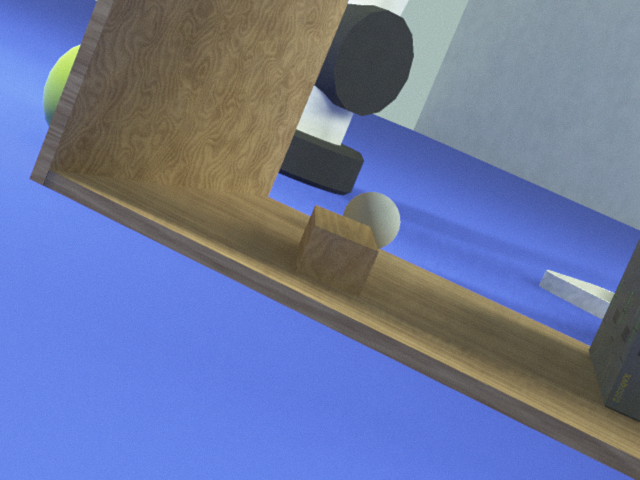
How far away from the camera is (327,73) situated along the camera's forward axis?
882mm

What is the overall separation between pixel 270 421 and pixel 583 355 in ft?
1.008

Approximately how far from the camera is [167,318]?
338 mm

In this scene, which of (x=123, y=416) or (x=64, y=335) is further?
(x=64, y=335)

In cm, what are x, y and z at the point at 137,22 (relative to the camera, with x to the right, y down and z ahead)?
(-7.2, -8.6, 46.9)

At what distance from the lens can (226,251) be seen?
0.441m

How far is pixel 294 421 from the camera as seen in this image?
0.954ft

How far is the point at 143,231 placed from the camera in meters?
0.443

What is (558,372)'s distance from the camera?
48.1 cm

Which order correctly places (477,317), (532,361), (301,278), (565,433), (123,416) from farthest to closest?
1. (477,317)
2. (532,361)
3. (301,278)
4. (565,433)
5. (123,416)

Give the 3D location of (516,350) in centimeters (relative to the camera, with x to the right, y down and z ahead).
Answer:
(8.2, 4.6, 49.2)

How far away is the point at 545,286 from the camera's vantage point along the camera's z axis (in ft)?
2.817

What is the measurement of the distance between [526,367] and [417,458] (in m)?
0.168

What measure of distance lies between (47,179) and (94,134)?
3.0 cm

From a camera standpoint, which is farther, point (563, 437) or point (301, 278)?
point (301, 278)

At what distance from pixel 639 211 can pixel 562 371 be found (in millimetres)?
4365

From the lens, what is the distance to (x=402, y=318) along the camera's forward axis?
455mm
